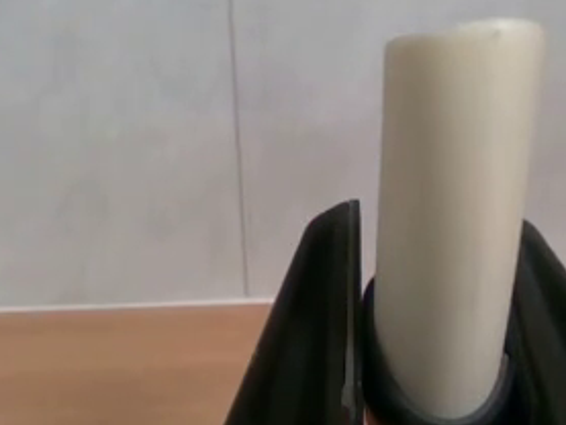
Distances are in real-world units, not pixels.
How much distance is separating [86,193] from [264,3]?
0.237 m

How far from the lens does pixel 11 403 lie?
1.840ft

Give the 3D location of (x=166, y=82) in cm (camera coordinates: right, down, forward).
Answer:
(-9.5, -10.7, 57.9)

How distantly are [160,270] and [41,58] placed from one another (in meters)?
0.224

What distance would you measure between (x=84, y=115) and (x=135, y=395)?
0.242 meters

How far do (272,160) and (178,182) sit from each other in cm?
8.9

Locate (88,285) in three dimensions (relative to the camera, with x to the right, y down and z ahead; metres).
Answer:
(-0.191, 0.074, 0.684)

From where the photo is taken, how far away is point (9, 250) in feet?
2.171

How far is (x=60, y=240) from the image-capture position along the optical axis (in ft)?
2.156

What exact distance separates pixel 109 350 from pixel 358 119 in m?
0.309

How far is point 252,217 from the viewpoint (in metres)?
0.647

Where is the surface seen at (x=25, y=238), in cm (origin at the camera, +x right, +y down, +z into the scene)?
(-23.9, 2.6, 65.5)

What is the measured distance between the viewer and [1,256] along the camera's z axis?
0.666 m

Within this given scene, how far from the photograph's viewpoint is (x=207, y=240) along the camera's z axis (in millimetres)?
660

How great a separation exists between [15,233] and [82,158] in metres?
0.108

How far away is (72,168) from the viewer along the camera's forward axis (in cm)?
61.9

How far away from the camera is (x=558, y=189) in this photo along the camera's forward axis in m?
0.633

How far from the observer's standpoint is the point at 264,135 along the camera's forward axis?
1.981ft
